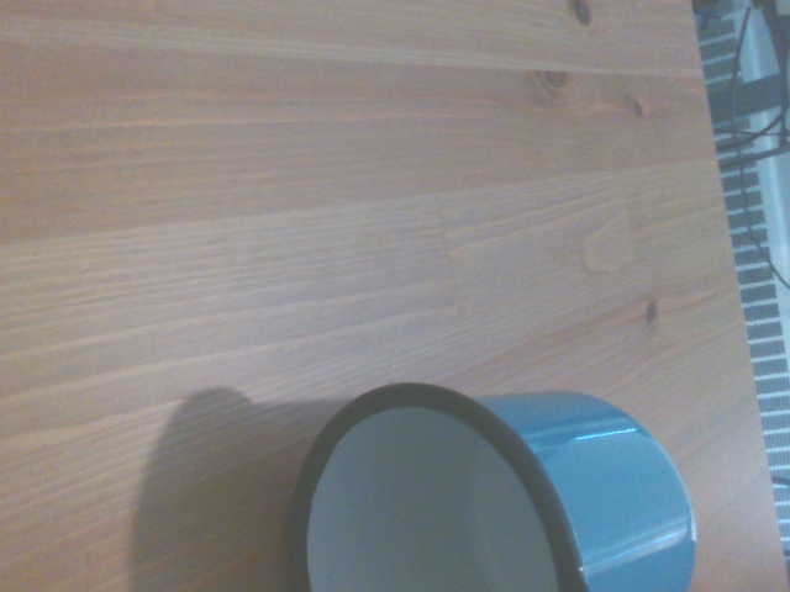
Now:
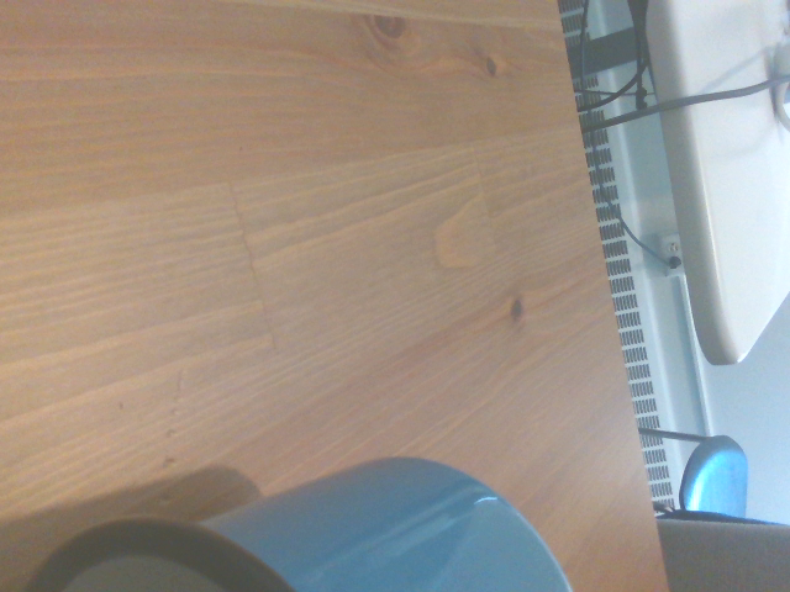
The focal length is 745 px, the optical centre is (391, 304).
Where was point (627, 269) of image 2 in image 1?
[778, 311]
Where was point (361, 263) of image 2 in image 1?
[524, 260]
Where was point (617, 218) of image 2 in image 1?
[769, 258]
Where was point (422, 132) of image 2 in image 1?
[577, 161]
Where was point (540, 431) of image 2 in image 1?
[668, 419]
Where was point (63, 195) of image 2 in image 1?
[337, 197]
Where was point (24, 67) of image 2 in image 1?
[319, 113]
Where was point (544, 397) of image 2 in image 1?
[674, 391]
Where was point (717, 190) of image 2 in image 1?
out of view
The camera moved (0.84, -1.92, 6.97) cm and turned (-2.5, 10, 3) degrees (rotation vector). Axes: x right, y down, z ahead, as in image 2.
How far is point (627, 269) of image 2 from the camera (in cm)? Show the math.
Same point in image 1: (778, 311)
Lens distortion: small
Corrected for the turn = (778, 311) rotated by (2.5, -10, -3) degrees = (625, 263)
Parallax in y = 263 - 269 = -6 px, too small to triangulate
Depth by eye ≈ 198.2 cm
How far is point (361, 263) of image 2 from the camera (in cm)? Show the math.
Same point in image 1: (524, 260)
Lens distortion: small
Corrected for the turn = (524, 260) rotated by (2.5, -10, -3) degrees = (390, 225)
Parallax in y = 225 - 263 = -38 px
Pixels from centre = 225 - 304 = -79 px
Depth = (focal length * move down - pixels from centre * move ahead) / parallax = (745 * (-1.92) - (-79) * 6.97) / (-38) = (-1430.4 - (-550.63)) / (-38) = -879.77 / (-38) = 23.2 cm
